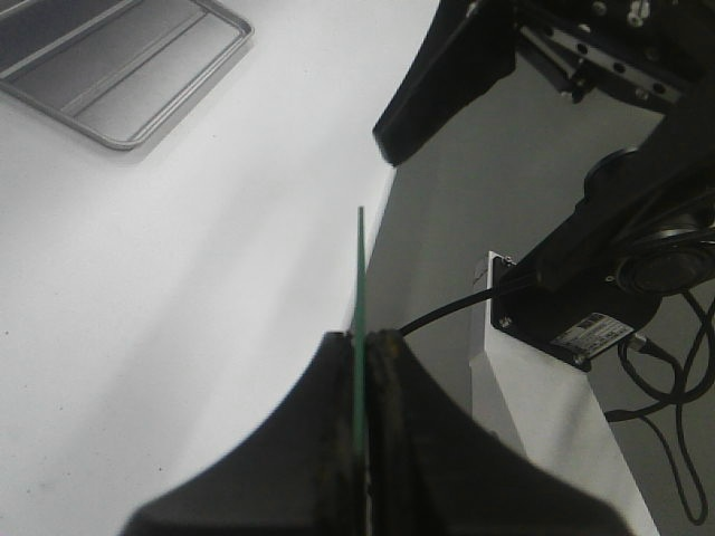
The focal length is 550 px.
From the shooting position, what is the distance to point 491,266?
47.5cm

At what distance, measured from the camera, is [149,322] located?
1.012ft

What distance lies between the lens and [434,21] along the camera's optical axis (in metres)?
0.192

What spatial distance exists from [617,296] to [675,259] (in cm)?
5.8

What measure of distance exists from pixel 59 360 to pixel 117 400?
3.5cm

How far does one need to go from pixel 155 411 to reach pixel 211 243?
4.64 inches

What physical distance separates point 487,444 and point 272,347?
0.888ft

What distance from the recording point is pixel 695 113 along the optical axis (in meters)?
0.154

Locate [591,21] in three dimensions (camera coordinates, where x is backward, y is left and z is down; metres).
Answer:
(-0.191, -0.081, -0.077)

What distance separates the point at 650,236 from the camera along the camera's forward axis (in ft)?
1.138

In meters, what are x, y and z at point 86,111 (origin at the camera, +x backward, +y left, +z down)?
(-0.380, 0.187, -0.091)

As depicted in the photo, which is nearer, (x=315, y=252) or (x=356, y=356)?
(x=356, y=356)

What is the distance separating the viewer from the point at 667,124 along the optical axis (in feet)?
0.513

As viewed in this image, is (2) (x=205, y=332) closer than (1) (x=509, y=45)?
No

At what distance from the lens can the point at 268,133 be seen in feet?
1.514

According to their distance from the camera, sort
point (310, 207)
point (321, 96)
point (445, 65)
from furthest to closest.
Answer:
point (321, 96) → point (310, 207) → point (445, 65)

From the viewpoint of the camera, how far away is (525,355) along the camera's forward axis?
43.8 centimetres

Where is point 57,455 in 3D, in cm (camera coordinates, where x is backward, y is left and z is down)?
(-24.9, 13.6, 9.5)

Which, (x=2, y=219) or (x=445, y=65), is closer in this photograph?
(x=445, y=65)

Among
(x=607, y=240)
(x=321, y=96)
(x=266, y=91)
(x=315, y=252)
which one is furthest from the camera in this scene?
(x=321, y=96)

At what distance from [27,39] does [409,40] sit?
460mm

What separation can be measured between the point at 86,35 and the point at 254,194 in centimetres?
18.3

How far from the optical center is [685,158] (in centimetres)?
15.2
